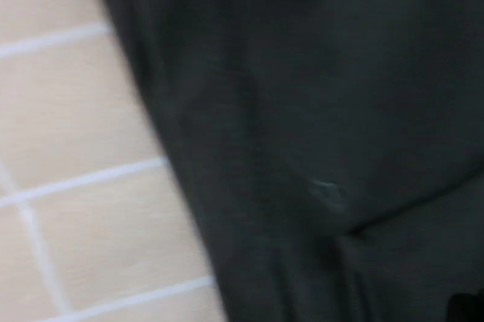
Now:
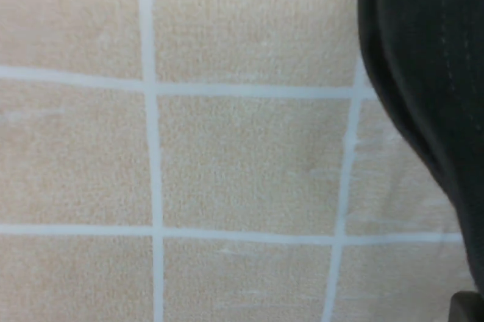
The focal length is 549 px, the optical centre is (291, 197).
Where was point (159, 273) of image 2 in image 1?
out of view
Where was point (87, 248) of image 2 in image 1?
out of view
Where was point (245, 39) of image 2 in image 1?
[121, 265]
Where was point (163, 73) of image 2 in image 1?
[70, 306]
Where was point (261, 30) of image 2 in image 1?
[130, 255]
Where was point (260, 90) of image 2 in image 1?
[146, 295]
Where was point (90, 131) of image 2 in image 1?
out of view
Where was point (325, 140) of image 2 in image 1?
[211, 315]
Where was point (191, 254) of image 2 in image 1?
out of view
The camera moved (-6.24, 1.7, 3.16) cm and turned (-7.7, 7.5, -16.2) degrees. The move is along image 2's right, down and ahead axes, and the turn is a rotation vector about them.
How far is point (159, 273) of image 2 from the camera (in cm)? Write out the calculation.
In image 1: out of view, so can't triangulate
Depth by eye ≈ 15.2 cm
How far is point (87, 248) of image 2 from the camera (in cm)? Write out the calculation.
In image 1: out of view, so can't triangulate
Depth by eye ≈ 14.7 cm
